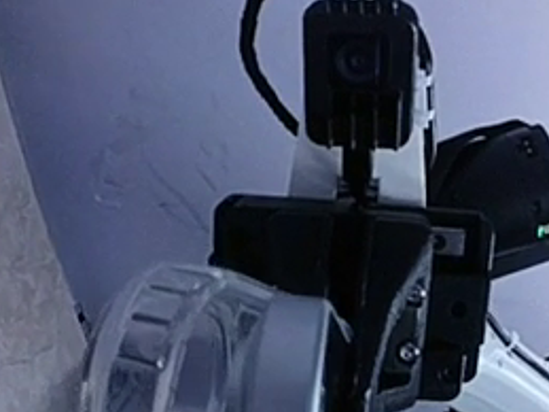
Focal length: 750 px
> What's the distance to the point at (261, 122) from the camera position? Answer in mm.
750
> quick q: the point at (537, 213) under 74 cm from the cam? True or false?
True.
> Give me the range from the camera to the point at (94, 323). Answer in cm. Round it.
82
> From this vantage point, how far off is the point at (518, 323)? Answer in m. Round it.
0.74
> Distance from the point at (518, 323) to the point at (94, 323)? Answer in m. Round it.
0.46
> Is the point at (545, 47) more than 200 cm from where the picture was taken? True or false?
False.
